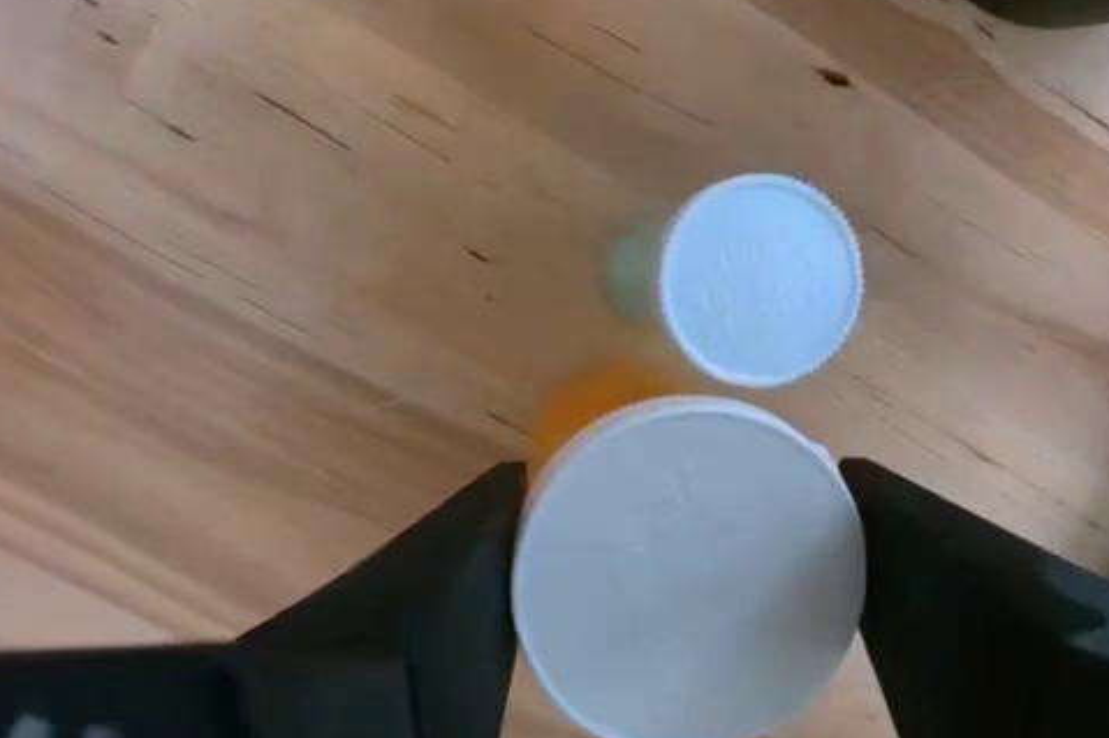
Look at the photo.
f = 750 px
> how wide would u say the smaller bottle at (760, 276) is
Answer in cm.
2.7 centimeters.
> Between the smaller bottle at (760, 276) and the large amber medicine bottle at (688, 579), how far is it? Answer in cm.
3.8 centimeters.
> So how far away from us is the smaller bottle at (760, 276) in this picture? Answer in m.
0.093 meters.
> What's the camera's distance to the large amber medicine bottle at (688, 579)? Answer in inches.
3.5 inches.
